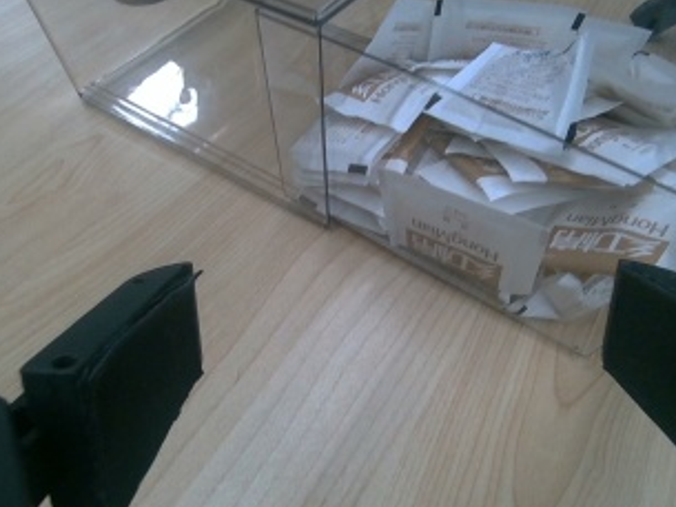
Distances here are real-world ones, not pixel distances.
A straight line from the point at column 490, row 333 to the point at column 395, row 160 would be 0.09 meters long.
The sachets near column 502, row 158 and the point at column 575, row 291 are 0.06 meters apart.
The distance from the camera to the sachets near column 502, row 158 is 0.19 meters.
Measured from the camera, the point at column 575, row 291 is 0.18 meters away.
